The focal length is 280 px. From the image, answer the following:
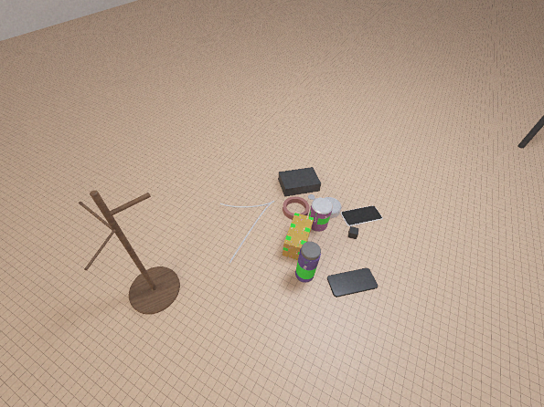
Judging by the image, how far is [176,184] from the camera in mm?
1157

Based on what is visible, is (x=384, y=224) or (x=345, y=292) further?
(x=384, y=224)

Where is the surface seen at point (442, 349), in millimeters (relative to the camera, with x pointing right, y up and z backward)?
(467, -399, -784)

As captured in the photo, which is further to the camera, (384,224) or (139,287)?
(384,224)

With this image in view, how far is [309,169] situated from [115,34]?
221.4 cm

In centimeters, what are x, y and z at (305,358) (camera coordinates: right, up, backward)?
(9.0, -41.2, -75.3)

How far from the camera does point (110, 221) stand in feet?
1.918

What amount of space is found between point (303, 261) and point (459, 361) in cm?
48.5

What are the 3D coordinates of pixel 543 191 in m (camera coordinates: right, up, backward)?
(1.145, 0.052, -1.213)

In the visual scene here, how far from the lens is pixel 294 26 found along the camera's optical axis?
2518 millimetres

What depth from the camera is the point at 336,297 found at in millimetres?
864

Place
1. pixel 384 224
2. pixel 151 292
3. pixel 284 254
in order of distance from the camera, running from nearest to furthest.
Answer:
pixel 151 292 < pixel 284 254 < pixel 384 224

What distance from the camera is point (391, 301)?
866mm

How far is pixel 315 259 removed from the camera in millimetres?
795

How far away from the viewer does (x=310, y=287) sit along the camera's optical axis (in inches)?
34.80

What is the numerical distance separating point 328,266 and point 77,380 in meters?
0.756

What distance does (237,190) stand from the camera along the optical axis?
1150mm

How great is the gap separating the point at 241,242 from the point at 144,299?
1.137ft

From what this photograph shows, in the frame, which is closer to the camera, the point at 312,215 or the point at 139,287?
the point at 139,287

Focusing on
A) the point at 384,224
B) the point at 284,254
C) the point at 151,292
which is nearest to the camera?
the point at 151,292

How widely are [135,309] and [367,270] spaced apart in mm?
718

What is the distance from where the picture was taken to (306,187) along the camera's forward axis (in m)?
1.125

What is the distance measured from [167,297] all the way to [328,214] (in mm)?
572
